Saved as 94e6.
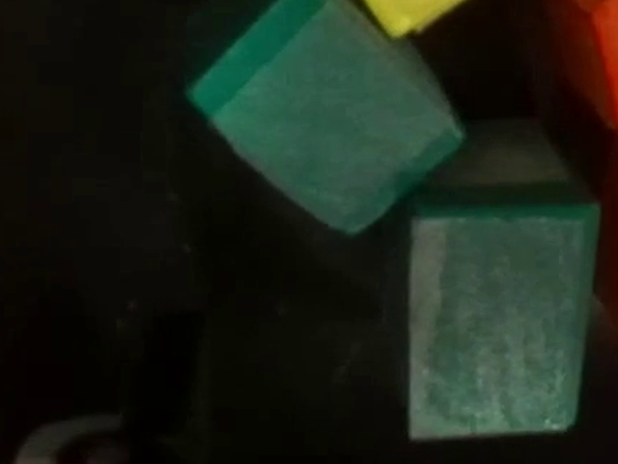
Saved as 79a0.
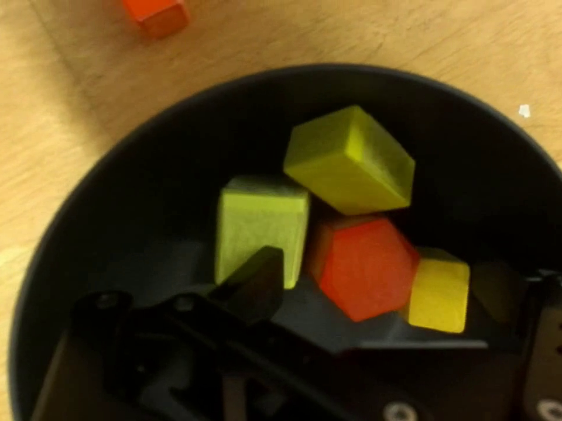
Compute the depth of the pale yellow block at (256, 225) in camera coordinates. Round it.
14 cm
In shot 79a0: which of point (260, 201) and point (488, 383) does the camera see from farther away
point (260, 201)
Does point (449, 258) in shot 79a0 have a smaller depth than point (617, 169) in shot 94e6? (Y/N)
Y
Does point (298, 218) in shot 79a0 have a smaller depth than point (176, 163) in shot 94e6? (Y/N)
Y
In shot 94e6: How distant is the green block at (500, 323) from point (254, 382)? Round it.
5 cm
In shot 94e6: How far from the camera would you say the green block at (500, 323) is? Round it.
16 cm
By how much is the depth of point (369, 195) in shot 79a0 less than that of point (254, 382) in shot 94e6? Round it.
5 cm
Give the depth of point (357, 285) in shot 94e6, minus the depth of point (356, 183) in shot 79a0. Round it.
6 cm
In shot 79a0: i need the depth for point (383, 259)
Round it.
15 cm
